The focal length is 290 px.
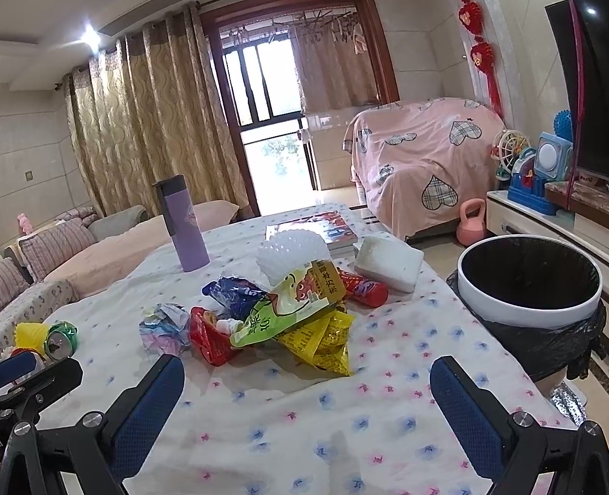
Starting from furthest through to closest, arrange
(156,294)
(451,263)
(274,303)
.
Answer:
(451,263), (156,294), (274,303)

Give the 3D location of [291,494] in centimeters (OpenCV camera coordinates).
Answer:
(-0.9, 16.2, 14.4)

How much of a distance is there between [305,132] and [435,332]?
11.858 ft

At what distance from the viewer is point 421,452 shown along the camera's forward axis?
0.15 m

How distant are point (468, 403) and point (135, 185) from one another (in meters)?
2.80

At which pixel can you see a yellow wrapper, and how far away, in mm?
(321, 342), 235 mm

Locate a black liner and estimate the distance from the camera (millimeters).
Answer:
[530,288], 346 millimeters

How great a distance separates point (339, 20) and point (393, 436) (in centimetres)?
331.0

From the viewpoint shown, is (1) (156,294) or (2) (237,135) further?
(2) (237,135)

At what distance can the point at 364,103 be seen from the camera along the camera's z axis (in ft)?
10.79

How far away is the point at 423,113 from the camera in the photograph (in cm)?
171.5

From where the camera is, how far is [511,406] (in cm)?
15.7

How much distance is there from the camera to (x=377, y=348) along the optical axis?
26.5 cm

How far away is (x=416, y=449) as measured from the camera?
0.16 metres

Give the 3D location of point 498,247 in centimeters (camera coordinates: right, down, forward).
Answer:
(28.1, -0.6, 36.1)

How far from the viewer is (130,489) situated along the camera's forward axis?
145 mm

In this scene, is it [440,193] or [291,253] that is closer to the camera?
[291,253]

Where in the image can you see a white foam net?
[293, 254]

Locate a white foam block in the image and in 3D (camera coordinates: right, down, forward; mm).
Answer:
[388, 261], at (100, 15, 342)

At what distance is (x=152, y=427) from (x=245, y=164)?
8.239 feet

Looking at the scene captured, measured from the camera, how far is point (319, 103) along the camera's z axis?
331.6 cm
